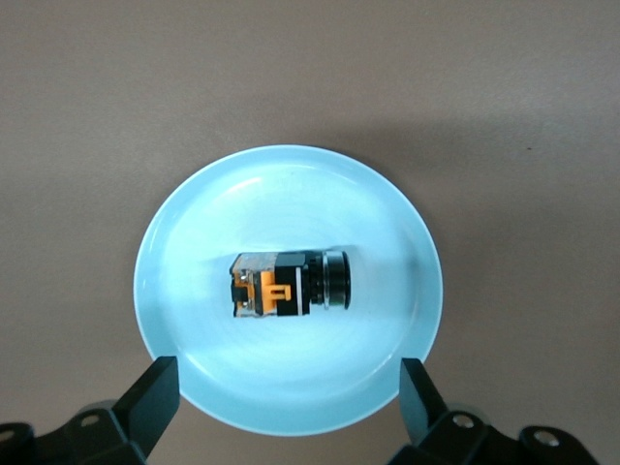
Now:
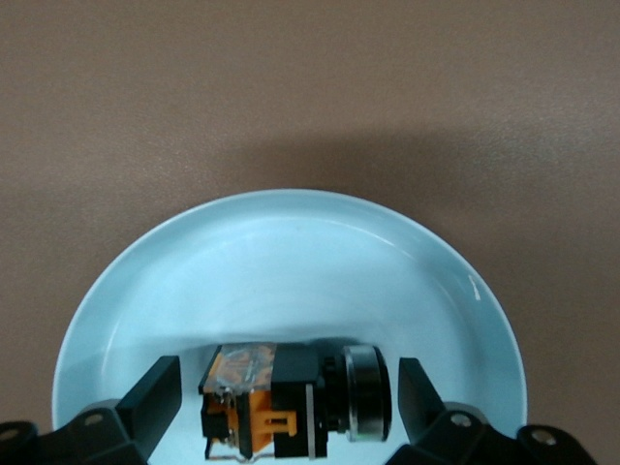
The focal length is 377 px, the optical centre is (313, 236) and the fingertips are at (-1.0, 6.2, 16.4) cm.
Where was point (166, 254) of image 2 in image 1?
[204, 190]
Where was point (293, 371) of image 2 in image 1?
[288, 261]
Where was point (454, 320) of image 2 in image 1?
[400, 239]
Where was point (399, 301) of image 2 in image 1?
[361, 224]
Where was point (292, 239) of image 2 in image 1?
[287, 181]
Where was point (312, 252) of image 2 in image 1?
[302, 189]
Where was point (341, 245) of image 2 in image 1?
[322, 185]
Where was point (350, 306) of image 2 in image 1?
[328, 227]
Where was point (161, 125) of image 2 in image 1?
[199, 103]
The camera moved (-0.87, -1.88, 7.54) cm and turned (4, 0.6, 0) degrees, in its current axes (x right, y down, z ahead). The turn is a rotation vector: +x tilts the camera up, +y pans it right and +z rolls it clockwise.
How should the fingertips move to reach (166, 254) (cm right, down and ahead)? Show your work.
Same point in image 1: (204, 190)
Lens distortion: small
With the camera's turn undone = (204, 190) rotated by (-4, -0.6, 0) degrees = (200, 216)
Parallax in y = 216 - 254 = -38 px
Pixels from centre = 216 - 236 = -20 px
Depth = (focal length * move down - pixels from centre * move ahead) / parallax = (377 * (-1.88) - (-20) * 7.54) / (-38) = (-708.76 - (-150.8)) / (-38) = -557.96 / (-38) = 14.7 cm
Right of the camera = (x - centre x) * depth / focal length = (166 - 313) * 14.7 / 377 = -5.7 cm
Down from the camera = (y - centre y) * depth / focal length = (254 - 236) * 14.7 / 377 = 0.7 cm
From the fingertips = (right, down, depth) - fingertips = (-5.7, 0.7, 14.7) - (-1.0, 6.2, 16.4) = (-4.7, -5.5, -1.7) cm
If I closed now, would that point be between the fingertips? no
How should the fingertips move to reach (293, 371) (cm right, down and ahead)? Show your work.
Same point in image 1: (288, 261)
Lens distortion: small
With the camera's turn undone = (288, 261) rotated by (-4, -0.6, 0) degrees = (284, 288)
Parallax in y = 288 - 371 = -83 px
Pixels from centre = 288 - 236 = 52 px
Depth = (focal length * move down - pixels from centre * move ahead) / parallax = (377 * (-1.88) - 52 * 7.54) / (-83) = (-708.76 - 392.08) / (-83) = -1100.84 / (-83) = 13.3 cm
Right of the camera = (x - centre x) * depth / focal length = (293 - 313) * 13.3 / 377 = -0.7 cm
Down from the camera = (y - centre y) * depth / focal length = (371 - 236) * 13.3 / 377 = 4.8 cm
From the fingertips = (right, down, depth) - fingertips = (-0.7, 4.8, 13.3) - (-1.0, 6.2, 16.4) = (0.3, -1.4, -3.1) cm
If I closed now, would that point be between the fingertips? maybe
